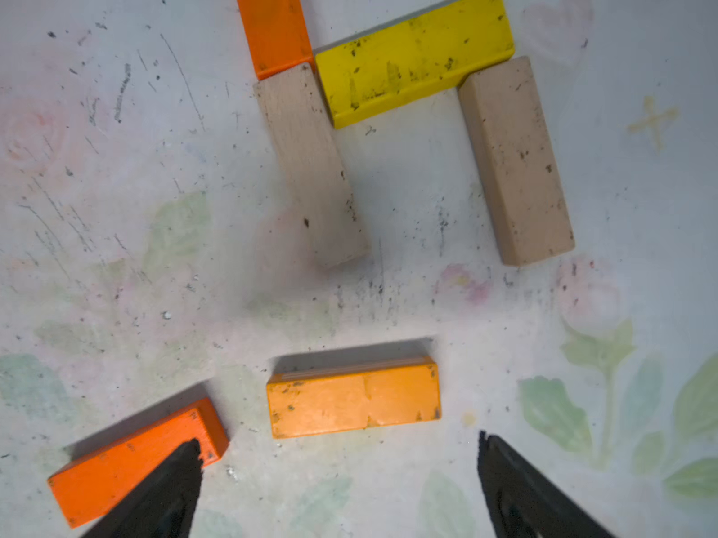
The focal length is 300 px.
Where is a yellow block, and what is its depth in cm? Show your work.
Pixel: (417, 57)
Edges: (325, 93), (508, 23)
Size in the image = √((508 − 325)² + (93 − 23)²) = 196 px
Real size ≈ 9.1 cm
Depth = focal length × real size ÷ size in the image = 300 × 9.1 ÷ 196 = 13.9 cm
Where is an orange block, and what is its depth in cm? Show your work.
Pixel: (93, 482)
Edges: (59, 503), (221, 424)
Size in the image = √((221 − 59)² + (503 − 424)²) = 180 px
Real size ≈ 9.2 cm
Depth = focal length × real size ÷ size in the image = 300 × 9.2 ÷ 180 = 15.3 cm
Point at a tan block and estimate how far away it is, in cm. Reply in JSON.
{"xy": [498, 93], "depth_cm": 14.4}
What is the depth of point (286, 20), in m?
0.142
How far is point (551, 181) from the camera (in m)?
0.145
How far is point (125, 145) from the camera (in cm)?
16.2
